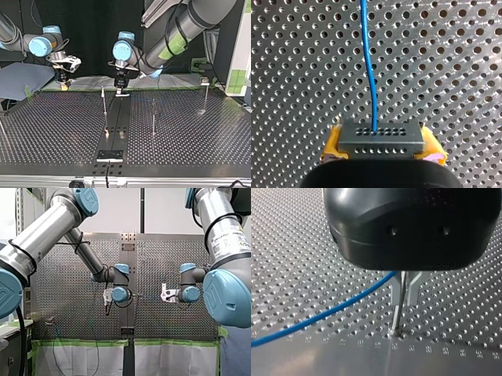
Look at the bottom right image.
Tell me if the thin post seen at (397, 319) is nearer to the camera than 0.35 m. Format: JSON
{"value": true}
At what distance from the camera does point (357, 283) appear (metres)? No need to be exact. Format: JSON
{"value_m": 0.37}
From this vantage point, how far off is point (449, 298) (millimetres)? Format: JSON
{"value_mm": 356}
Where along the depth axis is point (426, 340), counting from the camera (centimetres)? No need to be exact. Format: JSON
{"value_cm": 29}
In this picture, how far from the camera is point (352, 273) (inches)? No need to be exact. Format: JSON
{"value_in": 15}
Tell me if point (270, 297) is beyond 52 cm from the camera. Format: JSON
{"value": false}
